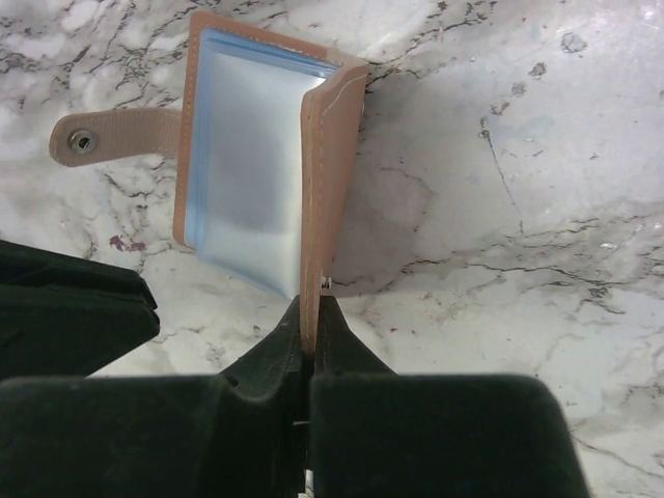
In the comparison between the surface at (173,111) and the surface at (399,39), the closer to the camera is the surface at (399,39).
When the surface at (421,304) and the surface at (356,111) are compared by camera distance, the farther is the surface at (421,304).
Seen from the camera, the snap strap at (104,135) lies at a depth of 15.4cm.
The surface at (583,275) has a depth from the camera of 14.8cm.
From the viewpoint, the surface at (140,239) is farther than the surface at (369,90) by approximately 6.5cm.
